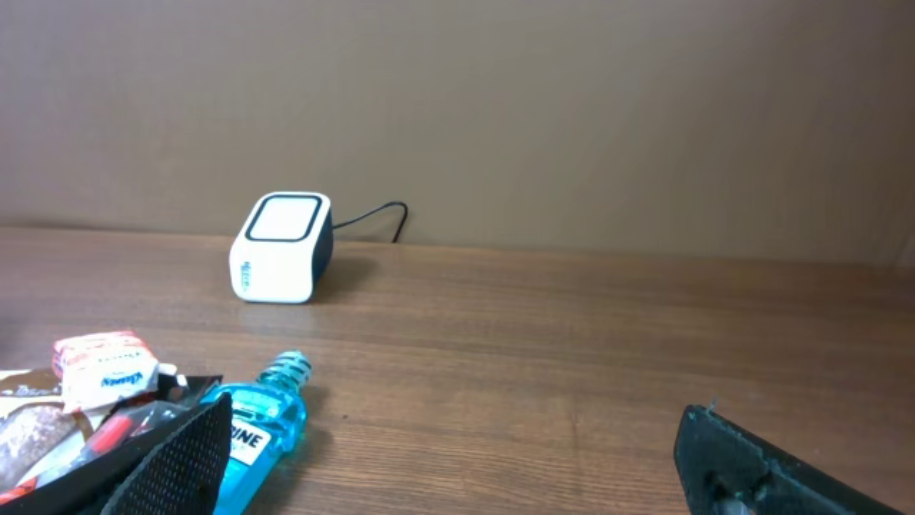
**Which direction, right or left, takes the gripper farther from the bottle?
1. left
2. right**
2. right

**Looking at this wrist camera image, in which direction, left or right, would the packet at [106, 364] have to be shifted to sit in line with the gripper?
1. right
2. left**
1. right

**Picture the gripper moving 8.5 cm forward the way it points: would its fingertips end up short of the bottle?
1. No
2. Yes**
2. Yes

